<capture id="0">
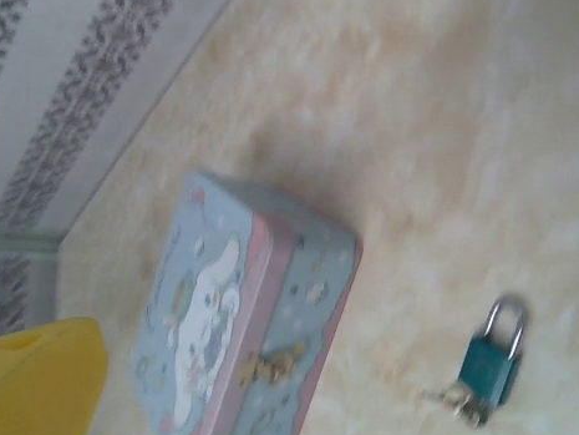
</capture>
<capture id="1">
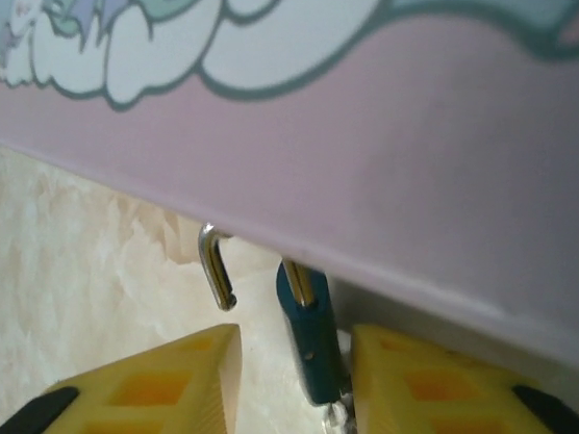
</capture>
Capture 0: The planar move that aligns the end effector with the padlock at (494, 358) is 2.8 inches to the right and 4.6 inches down.
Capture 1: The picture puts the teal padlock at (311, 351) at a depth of 3.4 inches.
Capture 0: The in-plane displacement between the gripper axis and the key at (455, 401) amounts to 2.3 inches to the right and 6.0 inches down.
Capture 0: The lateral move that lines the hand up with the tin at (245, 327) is 2.2 inches to the left.
